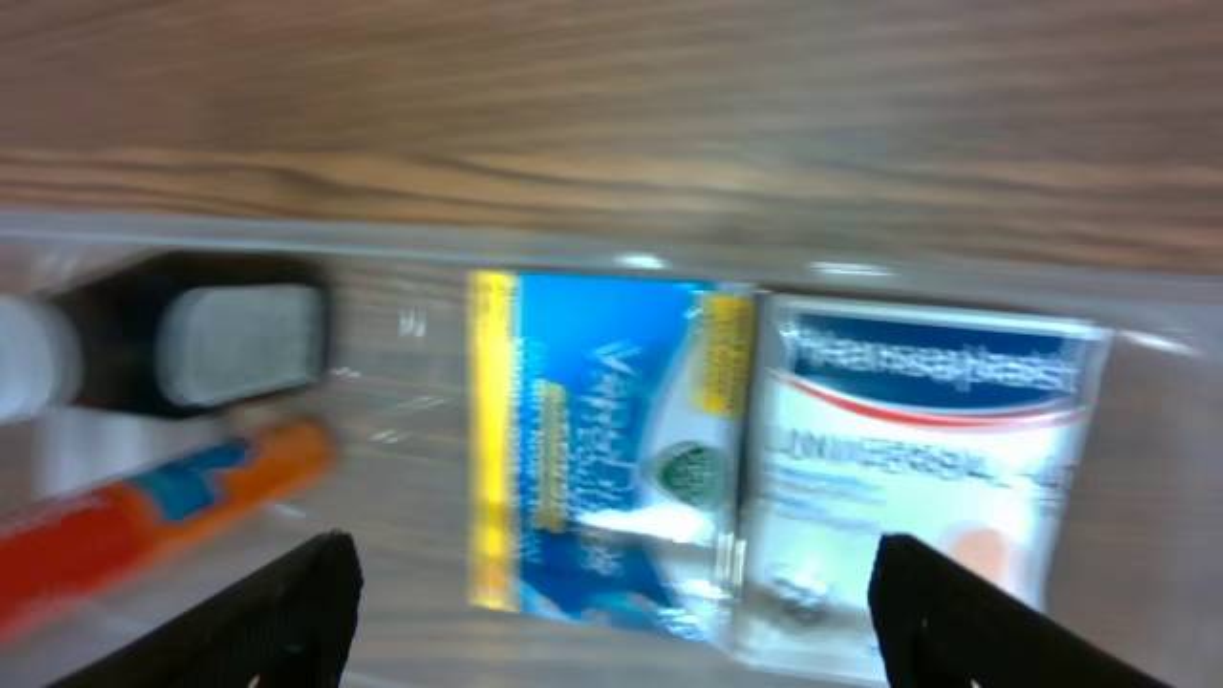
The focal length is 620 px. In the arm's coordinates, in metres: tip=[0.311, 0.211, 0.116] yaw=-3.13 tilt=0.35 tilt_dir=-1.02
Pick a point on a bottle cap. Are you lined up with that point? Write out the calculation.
Bottle cap: pixel (41, 350)
Going straight down, the gripper lands at: (661, 423)
Offset right in the picture ≈ -0.135 m
Offset up in the picture ≈ 0.026 m
Picture right, in the arm's axes = (cos(yaw), sin(yaw)) = (cos(-3.13), sin(-3.13)) = (-1.000, -0.012)
Picture up, in the arm's axes = (-sin(yaw), cos(yaw)) = (0.012, -1.000)
Move = offset right × picture right + offset up × picture up = -0.135 × (-1.000, -0.012) + 0.026 × (0.012, -1.000) = (0.135, -0.024) m
New position = tip + move = (0.311, 0.211) + (0.135, -0.024) = (0.446, 0.187) m
Distance to move = √(0.135² + (-0.024)²) = 0.137 m
Lined up (within 0.02 m)? 0.137 ≥ 0.02, so no
